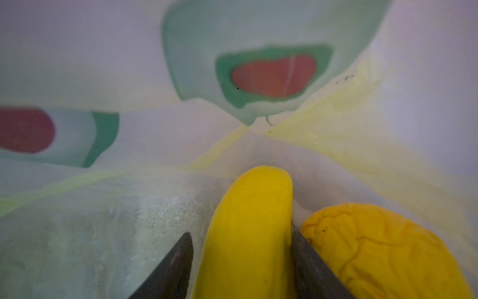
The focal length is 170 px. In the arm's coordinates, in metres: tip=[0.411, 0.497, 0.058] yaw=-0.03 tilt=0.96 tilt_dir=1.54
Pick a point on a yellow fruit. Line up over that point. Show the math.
Yellow fruit: pixel (245, 232)
Going straight down, the gripper lands at: (238, 241)
Offset right in the image ≈ 0.004 m
Offset up in the image ≈ 0.003 m
Image right, in the arm's axes = (cos(yaw), sin(yaw)) = (cos(-0.03), sin(-0.03)) = (1.000, -0.030)
Image up, in the arm's axes = (-sin(yaw), cos(yaw)) = (0.030, 1.000)
Move = offset right × image right + offset up × image up = 0.004 × (1.000, -0.030) + 0.003 × (0.030, 1.000) = (0.004, 0.003) m
Goal = tip + move = (0.411, 0.497) + (0.004, 0.003) = (0.415, 0.500) m
Length of the move = √(0.004² + 0.003²) = 0.005 m
Lined up to begin with (within 0.02 m)? 0.005 < 0.02, so yes
